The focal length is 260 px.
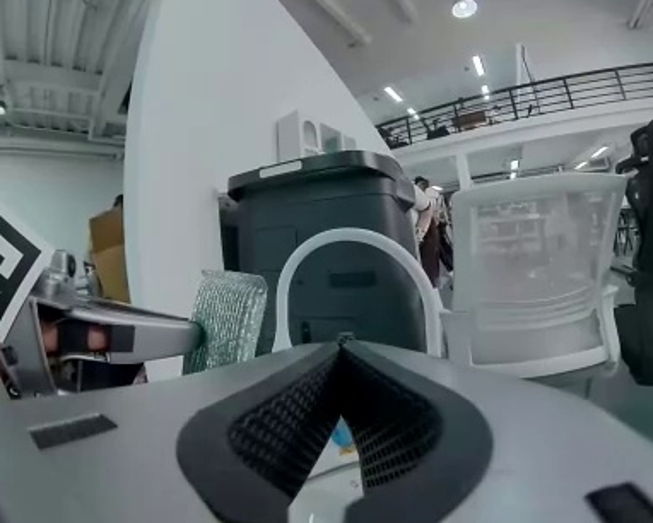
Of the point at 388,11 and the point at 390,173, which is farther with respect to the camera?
the point at 388,11

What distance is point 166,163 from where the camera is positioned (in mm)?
600

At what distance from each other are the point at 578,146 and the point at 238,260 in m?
5.918

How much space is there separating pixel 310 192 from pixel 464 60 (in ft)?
17.877

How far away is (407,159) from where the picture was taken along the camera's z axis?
4605 millimetres

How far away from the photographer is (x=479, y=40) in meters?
3.260

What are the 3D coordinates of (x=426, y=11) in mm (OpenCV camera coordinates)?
(1854, -4657, 3225)

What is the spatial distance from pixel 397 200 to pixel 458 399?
0.642 metres

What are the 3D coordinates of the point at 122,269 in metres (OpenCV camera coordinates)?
(-1.201, 0.086, 1.330)

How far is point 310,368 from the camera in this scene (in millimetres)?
93

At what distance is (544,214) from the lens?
0.446 metres

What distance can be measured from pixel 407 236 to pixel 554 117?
16.515 feet

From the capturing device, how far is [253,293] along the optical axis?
0.644 ft

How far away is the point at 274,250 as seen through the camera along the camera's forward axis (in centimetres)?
71.8

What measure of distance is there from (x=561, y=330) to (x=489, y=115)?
520.9 cm

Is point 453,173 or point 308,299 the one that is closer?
point 308,299

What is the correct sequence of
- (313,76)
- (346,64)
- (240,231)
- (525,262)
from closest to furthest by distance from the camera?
(525,262)
(240,231)
(313,76)
(346,64)

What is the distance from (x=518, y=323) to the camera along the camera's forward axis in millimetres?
558

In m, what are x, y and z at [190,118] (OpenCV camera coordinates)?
(-0.407, -0.400, 0.635)

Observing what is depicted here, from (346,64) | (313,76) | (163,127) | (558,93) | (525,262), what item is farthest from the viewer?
(346,64)

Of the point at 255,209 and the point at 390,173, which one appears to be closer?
the point at 390,173

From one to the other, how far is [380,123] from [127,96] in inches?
185.91

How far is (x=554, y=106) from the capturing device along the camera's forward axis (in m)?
3.129
